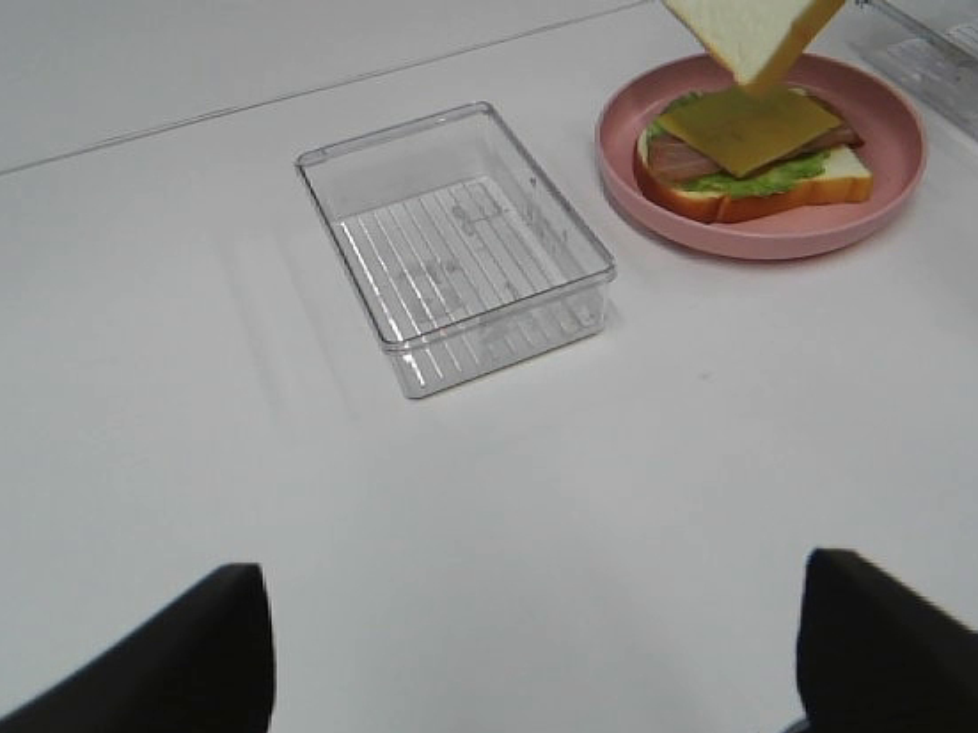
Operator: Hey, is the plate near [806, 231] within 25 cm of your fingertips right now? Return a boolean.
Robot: False
